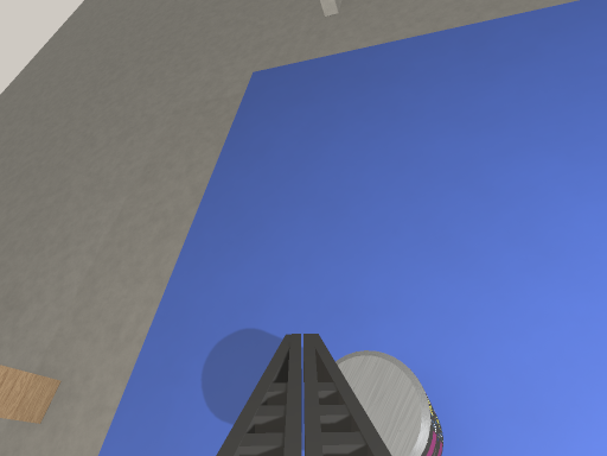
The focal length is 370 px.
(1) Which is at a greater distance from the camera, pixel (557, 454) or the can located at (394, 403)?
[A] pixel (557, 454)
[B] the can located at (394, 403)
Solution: A
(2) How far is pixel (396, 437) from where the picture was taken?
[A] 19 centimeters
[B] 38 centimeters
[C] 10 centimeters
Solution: A
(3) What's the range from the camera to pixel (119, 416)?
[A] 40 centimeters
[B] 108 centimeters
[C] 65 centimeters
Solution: A
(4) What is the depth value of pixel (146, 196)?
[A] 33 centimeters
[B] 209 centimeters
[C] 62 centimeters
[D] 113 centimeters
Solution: B
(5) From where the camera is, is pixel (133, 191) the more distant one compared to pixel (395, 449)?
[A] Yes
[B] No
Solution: A
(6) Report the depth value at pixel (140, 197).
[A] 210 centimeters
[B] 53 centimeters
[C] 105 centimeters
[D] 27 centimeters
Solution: A
